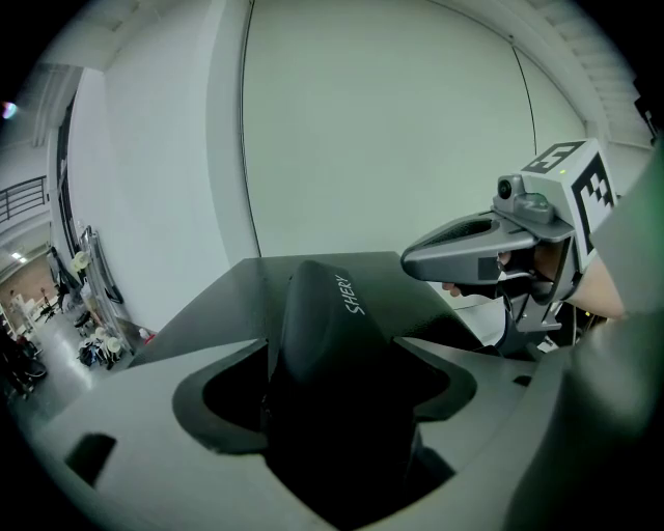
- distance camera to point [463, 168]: 55 cm
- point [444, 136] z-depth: 50 cm
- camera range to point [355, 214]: 67 cm
